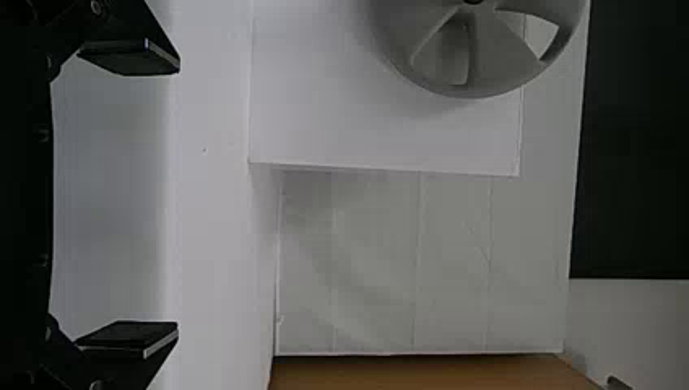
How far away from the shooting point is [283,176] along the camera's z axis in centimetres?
106.7

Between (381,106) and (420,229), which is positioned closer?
(381,106)

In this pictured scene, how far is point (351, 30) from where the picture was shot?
492mm

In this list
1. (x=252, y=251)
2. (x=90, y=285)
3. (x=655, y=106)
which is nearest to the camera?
(x=90, y=285)

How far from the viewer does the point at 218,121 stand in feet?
1.07

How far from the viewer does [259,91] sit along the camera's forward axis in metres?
0.48

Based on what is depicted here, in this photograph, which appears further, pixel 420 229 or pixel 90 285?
pixel 420 229

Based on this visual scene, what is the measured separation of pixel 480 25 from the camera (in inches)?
17.88

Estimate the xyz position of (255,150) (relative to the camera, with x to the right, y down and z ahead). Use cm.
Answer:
(-12.6, -6.7, 49.1)

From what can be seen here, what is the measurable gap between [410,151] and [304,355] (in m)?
0.88

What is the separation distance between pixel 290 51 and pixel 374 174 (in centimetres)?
65.7

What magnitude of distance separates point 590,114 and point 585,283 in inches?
24.95

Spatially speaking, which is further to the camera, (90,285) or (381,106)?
(381,106)

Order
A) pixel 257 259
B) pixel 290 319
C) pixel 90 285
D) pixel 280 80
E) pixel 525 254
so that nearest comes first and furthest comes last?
1. pixel 90 285
2. pixel 280 80
3. pixel 257 259
4. pixel 290 319
5. pixel 525 254

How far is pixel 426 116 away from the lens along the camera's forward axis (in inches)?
20.06

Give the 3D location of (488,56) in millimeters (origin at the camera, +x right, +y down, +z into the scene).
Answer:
(183, -183, 449)

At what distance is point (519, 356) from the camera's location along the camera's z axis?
1220mm

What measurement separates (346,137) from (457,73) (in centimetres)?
17.9

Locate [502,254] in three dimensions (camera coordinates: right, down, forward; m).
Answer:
(0.524, 0.187, 1.169)

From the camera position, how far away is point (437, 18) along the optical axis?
0.46 metres

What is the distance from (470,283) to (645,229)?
2.527 feet

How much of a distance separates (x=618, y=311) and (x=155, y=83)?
1718mm

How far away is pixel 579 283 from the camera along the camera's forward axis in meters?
1.32
